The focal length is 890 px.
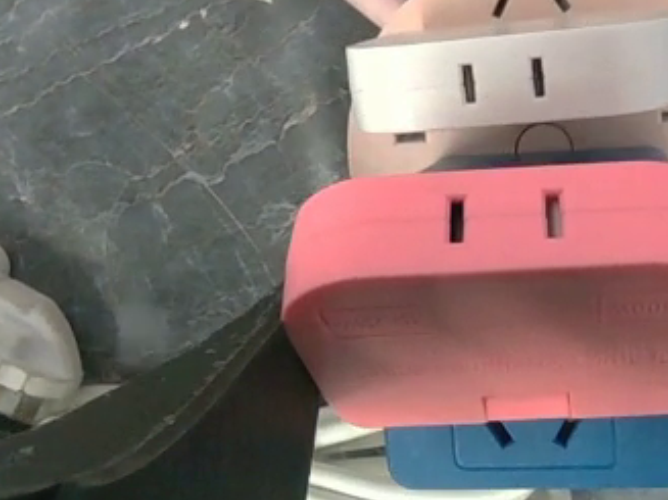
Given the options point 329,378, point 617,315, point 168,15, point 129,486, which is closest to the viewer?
point 129,486

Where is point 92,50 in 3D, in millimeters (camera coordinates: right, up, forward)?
(-70, 60, 281)

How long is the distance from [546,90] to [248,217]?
0.450ft

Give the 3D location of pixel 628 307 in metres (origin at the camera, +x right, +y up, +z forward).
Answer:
(0.039, -0.008, 0.113)

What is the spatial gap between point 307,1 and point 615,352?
16.5 cm

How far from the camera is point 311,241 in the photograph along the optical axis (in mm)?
122

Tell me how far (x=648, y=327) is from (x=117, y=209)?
0.207 m

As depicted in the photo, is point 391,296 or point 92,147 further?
point 92,147

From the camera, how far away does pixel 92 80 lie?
284mm

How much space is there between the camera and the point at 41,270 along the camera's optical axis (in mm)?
306

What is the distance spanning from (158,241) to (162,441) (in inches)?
8.09

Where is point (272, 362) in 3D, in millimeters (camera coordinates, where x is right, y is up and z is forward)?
(-7, -14, 118)

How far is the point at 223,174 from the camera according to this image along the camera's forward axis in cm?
27.6

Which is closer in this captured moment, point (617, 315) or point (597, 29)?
point (617, 315)

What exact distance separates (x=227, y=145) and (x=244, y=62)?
2.5 centimetres

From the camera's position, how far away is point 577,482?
7.10 inches

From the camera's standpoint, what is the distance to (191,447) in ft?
0.302

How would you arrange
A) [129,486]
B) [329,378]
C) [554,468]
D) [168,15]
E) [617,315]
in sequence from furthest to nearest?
[168,15], [554,468], [329,378], [617,315], [129,486]

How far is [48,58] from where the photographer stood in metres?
0.287

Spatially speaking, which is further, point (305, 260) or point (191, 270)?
point (191, 270)

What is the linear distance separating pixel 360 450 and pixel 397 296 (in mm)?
154

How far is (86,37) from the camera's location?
0.922 feet

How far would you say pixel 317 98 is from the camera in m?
0.260
